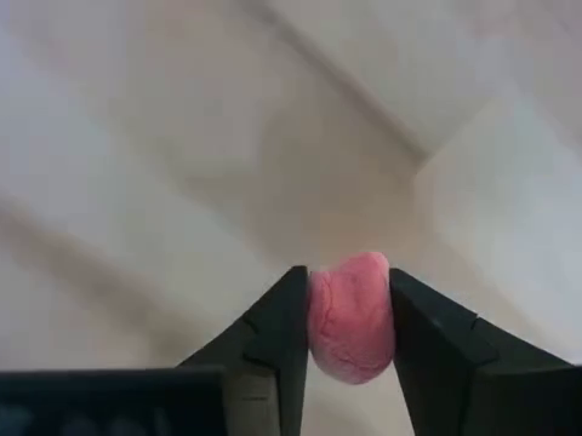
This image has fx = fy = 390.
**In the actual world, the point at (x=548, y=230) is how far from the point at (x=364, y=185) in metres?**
approximately 0.067 m

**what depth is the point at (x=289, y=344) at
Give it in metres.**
approximately 0.066 m

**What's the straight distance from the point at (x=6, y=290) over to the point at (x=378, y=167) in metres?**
approximately 0.142 m

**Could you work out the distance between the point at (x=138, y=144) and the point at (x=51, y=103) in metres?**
approximately 0.029 m

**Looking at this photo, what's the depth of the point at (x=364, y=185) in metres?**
approximately 0.130 m

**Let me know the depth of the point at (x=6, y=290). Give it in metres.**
approximately 0.152 m

